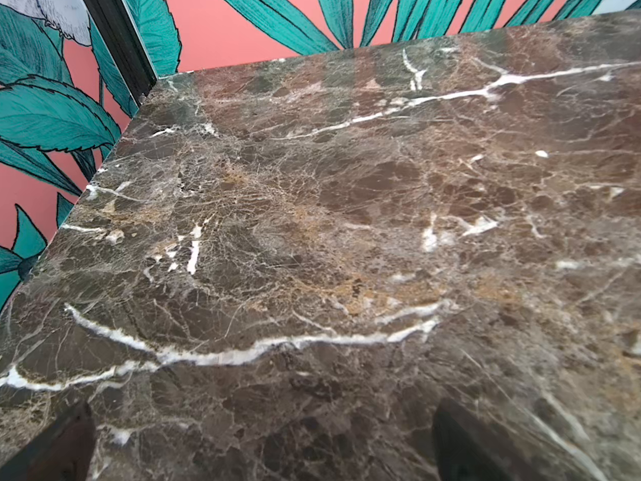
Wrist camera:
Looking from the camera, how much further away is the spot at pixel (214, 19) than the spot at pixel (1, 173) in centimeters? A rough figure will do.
12
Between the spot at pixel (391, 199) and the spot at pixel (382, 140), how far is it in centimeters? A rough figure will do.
6
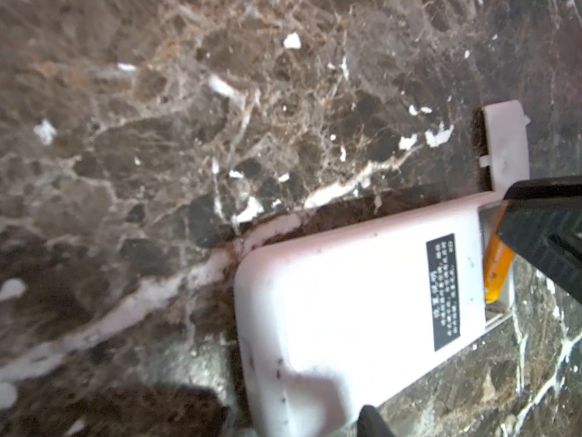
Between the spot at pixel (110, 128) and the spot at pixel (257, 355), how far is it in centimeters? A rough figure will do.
6
